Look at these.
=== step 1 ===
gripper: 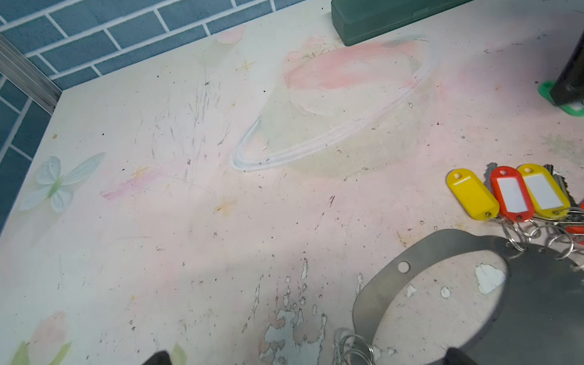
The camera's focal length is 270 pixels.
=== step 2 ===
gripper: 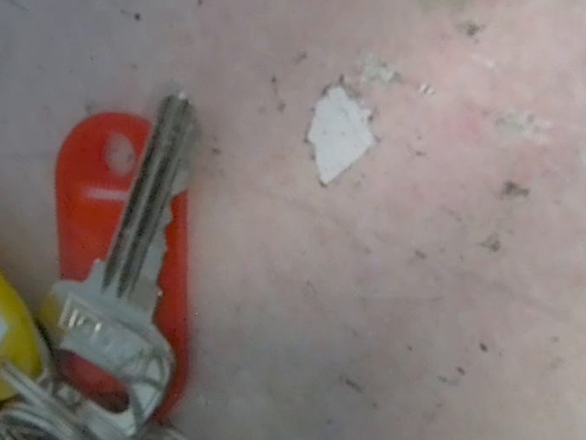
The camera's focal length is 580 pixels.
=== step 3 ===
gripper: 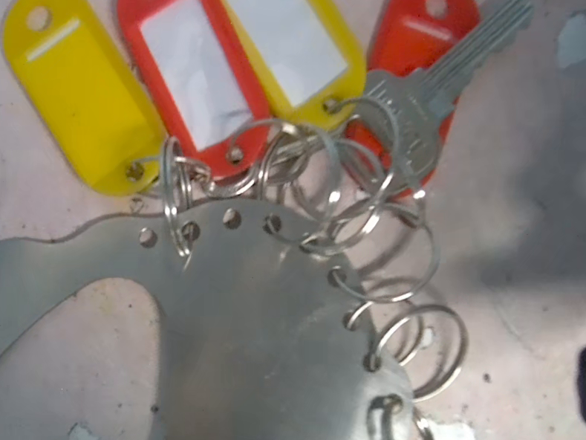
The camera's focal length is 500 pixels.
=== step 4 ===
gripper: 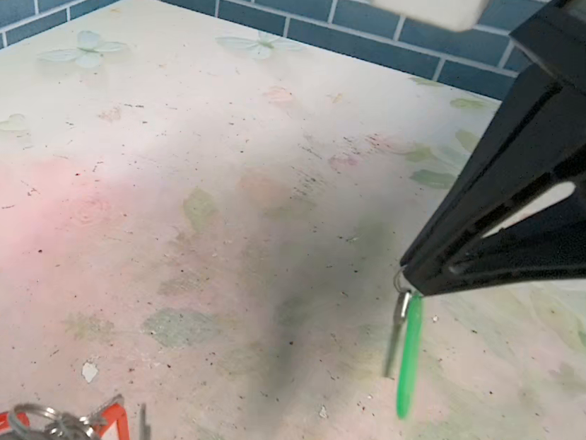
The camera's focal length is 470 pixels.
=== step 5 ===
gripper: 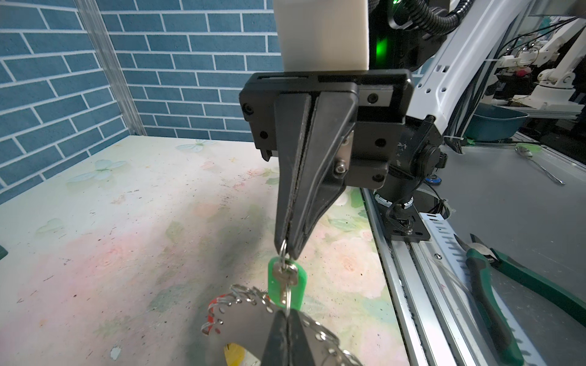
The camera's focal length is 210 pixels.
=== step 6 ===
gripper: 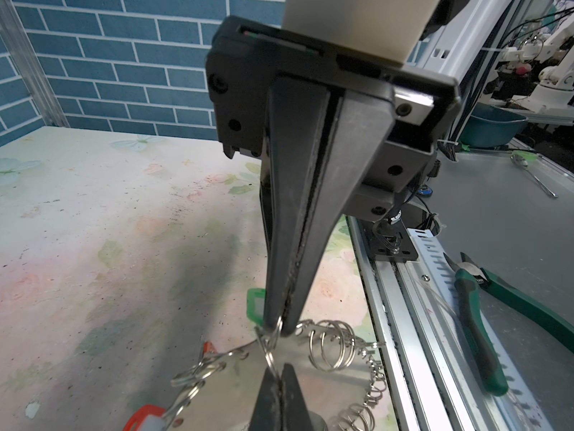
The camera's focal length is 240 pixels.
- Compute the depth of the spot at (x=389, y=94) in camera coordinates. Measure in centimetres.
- 9.3 cm
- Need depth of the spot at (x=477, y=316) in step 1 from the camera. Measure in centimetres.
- 17.3 cm
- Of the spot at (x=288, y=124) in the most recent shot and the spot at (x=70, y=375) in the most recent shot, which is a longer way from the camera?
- The spot at (x=70, y=375) in the most recent shot
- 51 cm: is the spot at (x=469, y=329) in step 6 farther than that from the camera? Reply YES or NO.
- NO
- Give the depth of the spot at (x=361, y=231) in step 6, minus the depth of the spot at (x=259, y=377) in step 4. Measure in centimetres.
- 8.8 cm
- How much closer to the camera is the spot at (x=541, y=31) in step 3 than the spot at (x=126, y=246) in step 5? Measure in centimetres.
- 18.0 cm
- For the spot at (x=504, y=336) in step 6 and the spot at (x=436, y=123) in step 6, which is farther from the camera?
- The spot at (x=504, y=336) in step 6
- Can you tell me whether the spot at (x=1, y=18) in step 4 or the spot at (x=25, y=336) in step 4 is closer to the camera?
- The spot at (x=25, y=336) in step 4
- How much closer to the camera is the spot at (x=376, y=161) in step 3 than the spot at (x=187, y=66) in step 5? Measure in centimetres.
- 46.8 cm
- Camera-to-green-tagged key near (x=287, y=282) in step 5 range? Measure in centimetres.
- 10.2 cm
